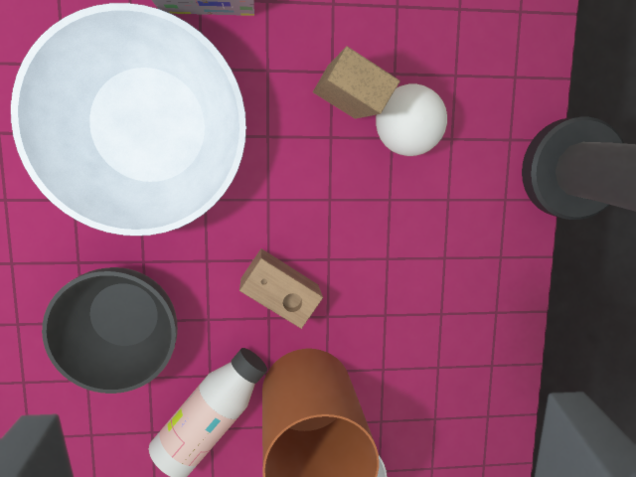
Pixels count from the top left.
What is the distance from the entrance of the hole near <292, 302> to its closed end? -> 1.1 centimetres
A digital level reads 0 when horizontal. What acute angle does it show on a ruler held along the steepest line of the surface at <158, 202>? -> 59 deg
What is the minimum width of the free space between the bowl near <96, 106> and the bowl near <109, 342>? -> 3.3 centimetres
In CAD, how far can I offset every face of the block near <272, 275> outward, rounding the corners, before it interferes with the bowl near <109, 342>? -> 5.4 centimetres
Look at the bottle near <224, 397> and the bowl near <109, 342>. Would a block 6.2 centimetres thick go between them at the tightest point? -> no
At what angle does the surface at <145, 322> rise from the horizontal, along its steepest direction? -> 0 deg
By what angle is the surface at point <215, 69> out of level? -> 67 deg
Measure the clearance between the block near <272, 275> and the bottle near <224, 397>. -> 4.8 centimetres
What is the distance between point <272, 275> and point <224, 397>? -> 11.1 centimetres
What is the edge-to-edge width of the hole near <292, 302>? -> 1.6 centimetres
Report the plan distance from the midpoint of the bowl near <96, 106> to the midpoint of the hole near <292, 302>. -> 18.3 centimetres
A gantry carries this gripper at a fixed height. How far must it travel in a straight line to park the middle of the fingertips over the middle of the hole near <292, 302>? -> 6.8 centimetres
